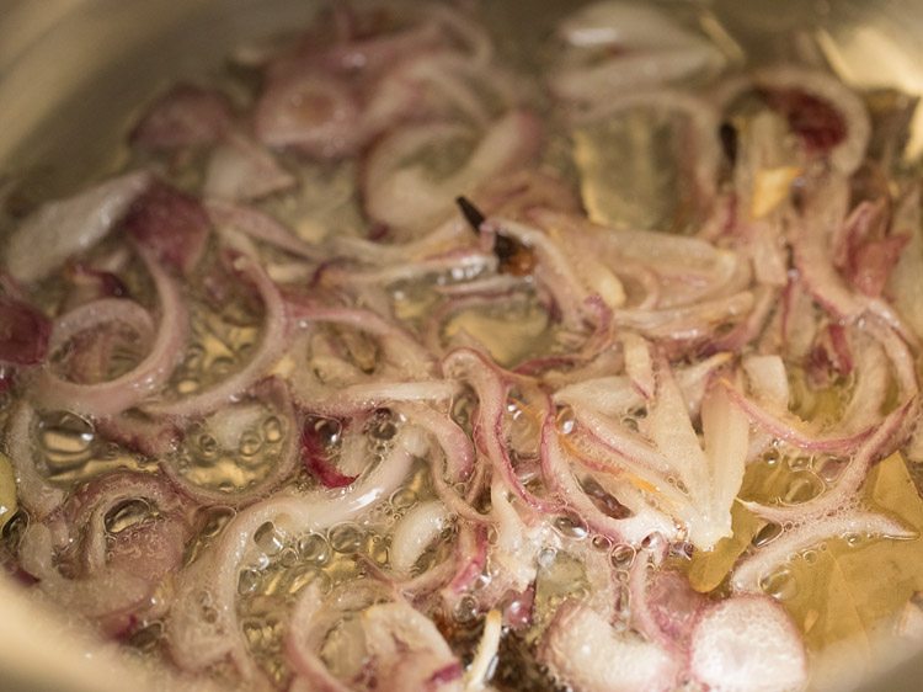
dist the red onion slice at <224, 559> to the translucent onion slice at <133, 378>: 3.6 centimetres
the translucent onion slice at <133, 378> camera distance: 19.5 centimetres
